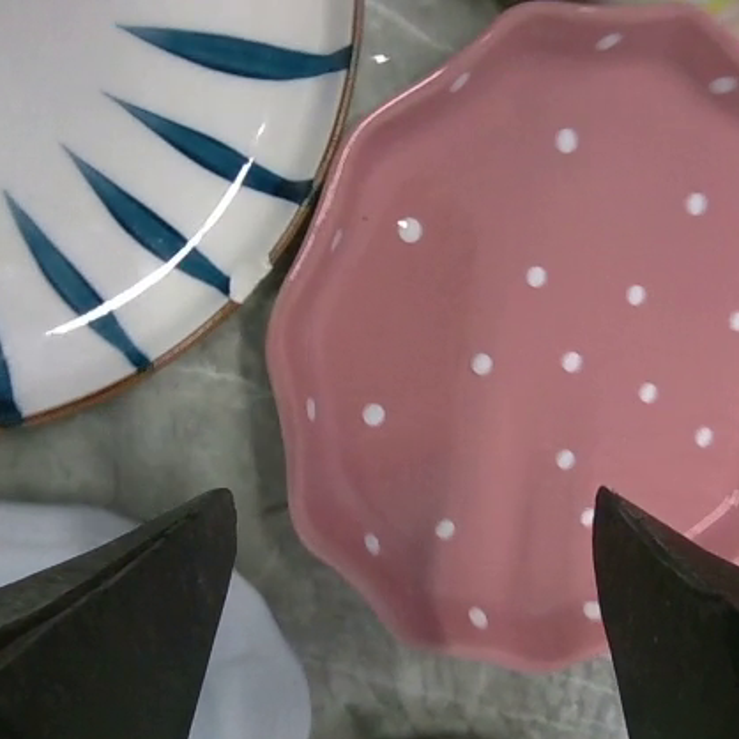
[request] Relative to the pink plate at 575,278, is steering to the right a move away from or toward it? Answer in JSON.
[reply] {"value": "toward"}
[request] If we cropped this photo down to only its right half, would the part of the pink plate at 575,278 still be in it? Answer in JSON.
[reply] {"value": "yes"}
